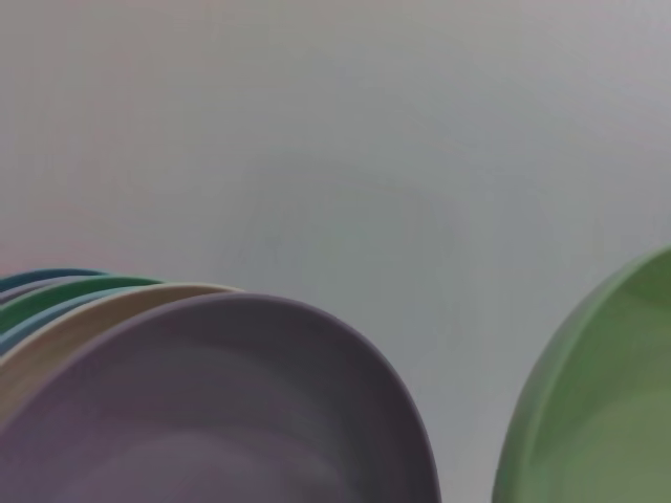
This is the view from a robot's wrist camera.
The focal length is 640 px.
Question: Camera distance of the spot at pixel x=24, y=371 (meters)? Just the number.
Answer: 0.207

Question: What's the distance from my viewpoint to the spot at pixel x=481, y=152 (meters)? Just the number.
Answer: 0.457

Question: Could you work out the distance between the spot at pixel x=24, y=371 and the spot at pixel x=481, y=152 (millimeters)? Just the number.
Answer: 343

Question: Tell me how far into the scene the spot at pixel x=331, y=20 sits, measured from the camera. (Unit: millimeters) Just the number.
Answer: 414

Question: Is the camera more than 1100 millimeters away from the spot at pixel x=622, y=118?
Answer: No.

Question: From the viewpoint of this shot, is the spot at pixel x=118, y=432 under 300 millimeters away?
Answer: Yes.

